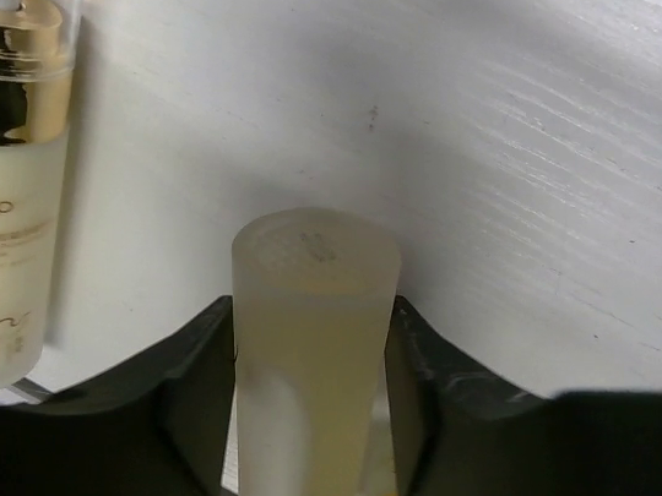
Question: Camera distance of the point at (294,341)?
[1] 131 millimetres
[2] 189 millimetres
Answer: [1]

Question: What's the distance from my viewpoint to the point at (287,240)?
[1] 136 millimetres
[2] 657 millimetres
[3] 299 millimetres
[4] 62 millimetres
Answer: [1]

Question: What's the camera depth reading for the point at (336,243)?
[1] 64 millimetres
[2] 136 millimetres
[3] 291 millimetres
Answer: [2]

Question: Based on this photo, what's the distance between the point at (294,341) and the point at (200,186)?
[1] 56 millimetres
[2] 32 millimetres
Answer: [1]

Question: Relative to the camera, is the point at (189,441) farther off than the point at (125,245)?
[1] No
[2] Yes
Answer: [1]

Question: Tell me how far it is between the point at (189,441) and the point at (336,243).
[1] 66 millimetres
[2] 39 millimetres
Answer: [1]

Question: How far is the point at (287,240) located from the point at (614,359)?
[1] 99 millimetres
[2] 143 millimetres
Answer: [1]

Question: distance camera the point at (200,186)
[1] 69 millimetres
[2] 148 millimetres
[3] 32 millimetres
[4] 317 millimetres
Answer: [2]

